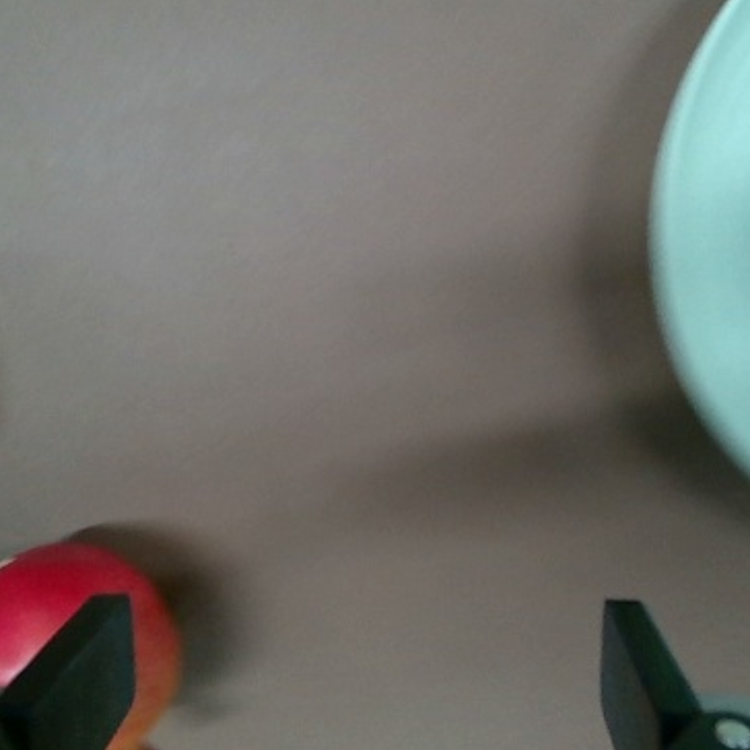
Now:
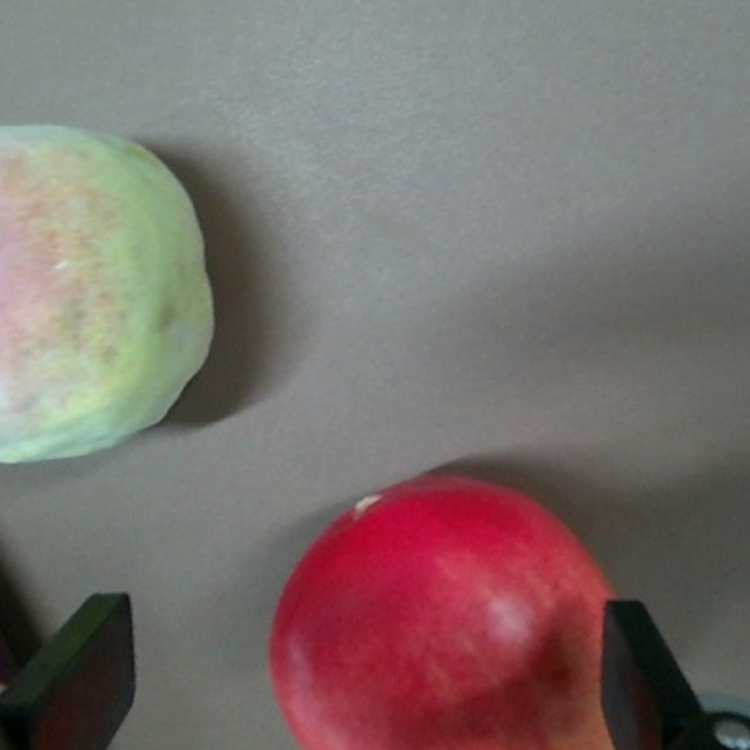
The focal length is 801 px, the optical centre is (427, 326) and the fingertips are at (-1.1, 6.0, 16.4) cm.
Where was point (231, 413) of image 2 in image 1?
out of view
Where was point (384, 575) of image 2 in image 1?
out of view
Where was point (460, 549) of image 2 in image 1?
[39, 608]
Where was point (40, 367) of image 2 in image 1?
out of view
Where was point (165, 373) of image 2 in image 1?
out of view
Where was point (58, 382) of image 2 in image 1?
out of view
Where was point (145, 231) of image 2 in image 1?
out of view
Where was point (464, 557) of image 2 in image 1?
[40, 614]
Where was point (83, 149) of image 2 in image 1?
out of view
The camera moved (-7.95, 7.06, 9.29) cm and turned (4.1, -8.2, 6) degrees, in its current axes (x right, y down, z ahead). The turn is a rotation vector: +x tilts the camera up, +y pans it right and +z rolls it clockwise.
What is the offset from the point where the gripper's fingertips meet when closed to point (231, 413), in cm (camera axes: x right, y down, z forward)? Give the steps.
Match in image 1: out of view, so can't triangulate
Estimated depth ~ 22.2 cm
Right of the camera = (x - centre x) * depth / focal length = (231 - 427) * 22.2 / 801 = -5.4 cm
Down from the camera = (y - centre y) * depth / focal length = (413 - 326) * 22.2 / 801 = 2.4 cm
Offset = (right, down, depth) - fingertips = (-5.4, 2.4, 22.2) - (-1.1, 6.0, 16.4) = (-4.3, -3.6, 5.8) cm
Between the fingers? no
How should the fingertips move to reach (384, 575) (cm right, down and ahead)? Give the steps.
Match in image 1: out of view, so can't triangulate
Estimated depth ~ 15.7 cm
Right of the camera = (x - centre x) * depth / focal length = (384 - 427) * 15.7 / 801 = -0.8 cm
Down from the camera = (y - centre y) * depth / focal length = (575 - 326) * 15.7 / 801 = 4.9 cm
Offset = (right, down, depth) - fingertips = (-0.8, 4.9, 15.7) - (-1.1, 6.0, 16.4) = (0.3, -1.1, -0.7) cm
Between the fingers? maybe
